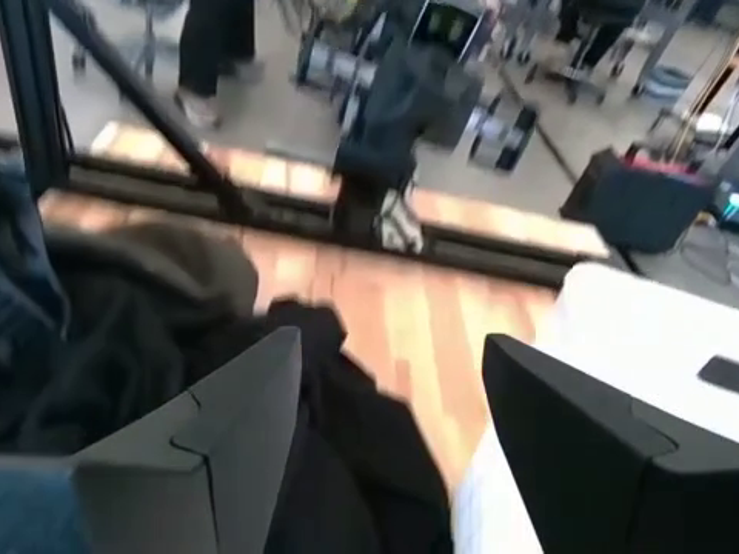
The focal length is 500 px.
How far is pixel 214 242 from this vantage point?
48.0 centimetres

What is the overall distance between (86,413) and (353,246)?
0.461 meters

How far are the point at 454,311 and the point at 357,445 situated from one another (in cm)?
25.9

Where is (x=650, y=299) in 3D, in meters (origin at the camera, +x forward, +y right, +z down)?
(0.302, 0.164, 0.013)

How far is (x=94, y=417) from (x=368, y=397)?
0.238 metres

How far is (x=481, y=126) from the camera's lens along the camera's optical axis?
1.250 feet

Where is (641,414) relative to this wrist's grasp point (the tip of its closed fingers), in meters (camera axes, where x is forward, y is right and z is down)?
(-0.040, 0.033, 0.000)

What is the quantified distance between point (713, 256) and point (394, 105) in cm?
286.8

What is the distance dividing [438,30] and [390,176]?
19.7 centimetres

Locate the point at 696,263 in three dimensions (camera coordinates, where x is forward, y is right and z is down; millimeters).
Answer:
(2537, 1593, -64)

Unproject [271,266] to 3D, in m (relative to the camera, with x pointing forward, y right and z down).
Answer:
(0.574, -0.114, -0.012)

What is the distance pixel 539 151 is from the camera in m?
3.210

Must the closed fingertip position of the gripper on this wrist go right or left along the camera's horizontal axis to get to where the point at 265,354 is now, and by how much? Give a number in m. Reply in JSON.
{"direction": "left", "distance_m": 0.022}

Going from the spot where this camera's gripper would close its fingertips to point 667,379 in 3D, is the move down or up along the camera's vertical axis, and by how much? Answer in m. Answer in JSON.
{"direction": "down", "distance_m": 0.046}

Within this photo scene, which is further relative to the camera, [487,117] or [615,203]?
[615,203]

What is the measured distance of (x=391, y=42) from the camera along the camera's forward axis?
369mm

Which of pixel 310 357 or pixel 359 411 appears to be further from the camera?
pixel 359 411

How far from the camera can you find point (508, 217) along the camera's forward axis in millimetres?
794

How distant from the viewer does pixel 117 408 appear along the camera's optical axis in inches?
8.13

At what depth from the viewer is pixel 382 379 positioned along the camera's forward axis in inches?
19.18

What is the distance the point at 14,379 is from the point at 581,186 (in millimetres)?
2497

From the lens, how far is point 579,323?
0.300 m

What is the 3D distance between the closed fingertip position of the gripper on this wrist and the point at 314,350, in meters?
0.195

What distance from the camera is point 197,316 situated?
30.1 cm

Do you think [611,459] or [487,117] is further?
[487,117]

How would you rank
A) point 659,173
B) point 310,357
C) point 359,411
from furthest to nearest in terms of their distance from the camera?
point 659,173
point 359,411
point 310,357

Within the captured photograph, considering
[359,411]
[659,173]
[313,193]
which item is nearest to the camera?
[359,411]
